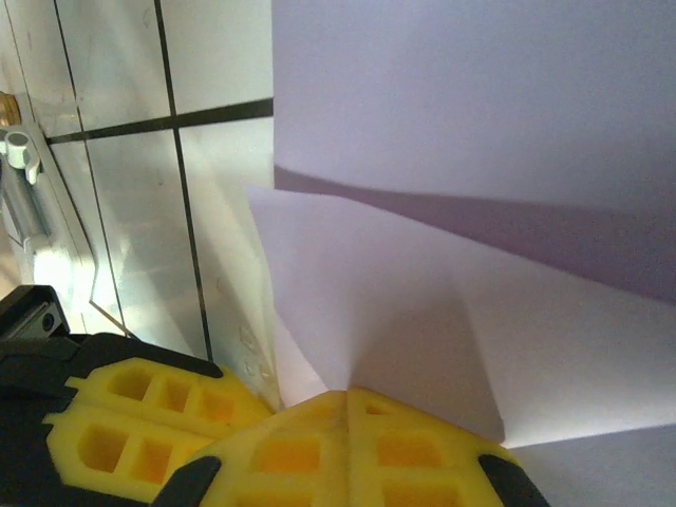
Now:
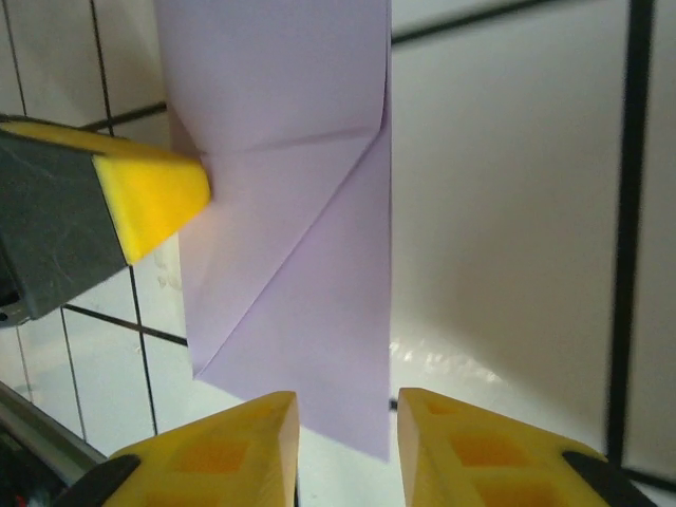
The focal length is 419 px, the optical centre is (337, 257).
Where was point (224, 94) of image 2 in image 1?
[391, 102]
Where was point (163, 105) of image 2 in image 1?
[259, 107]
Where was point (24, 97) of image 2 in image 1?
[73, 73]
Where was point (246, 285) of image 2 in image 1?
hidden
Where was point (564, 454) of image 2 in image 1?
on the gripper
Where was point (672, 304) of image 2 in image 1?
out of view
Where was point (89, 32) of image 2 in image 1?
out of view
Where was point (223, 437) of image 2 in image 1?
on the gripper
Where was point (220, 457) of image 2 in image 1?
on the gripper
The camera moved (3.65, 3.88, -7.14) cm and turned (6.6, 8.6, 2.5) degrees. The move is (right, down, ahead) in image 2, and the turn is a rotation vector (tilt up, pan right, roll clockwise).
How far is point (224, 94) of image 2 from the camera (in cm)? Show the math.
Same point in image 1: (391, 102)
Lens distortion: small
Corrected for the turn = (391, 102) rotated by (-6.6, -8.6, -2.5) degrees = (322, 155)
Parallax in x = 322 - 224 = 98 px
Pixels from centre = 322 - 337 = -15 px
Depth = (focal length * move right - pixels from centre * move ahead) / parallax = (419 * 3.65 - (-15) * (-7.14)) / 98 = (1529.35 - 107.1) / 98 = 1422.25 / 98 = 14.5 cm
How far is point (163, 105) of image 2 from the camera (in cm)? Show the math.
Same point in image 1: (259, 107)
Lens distortion: small
Corrected for the turn = (259, 107) rotated by (-6.6, -8.6, -2.5) degrees = (190, 160)
Parallax in y = 160 - 105 = 55 px
Pixels from centre = 160 - 257 = -97 px
Depth = (focal length * move down - pixels from centre * move ahead) / parallax = (419 * 3.88 - (-97) * (-7.14)) / 55 = (1625.72 - 692.58) / 55 = 933.14 / 55 = 17.0 cm
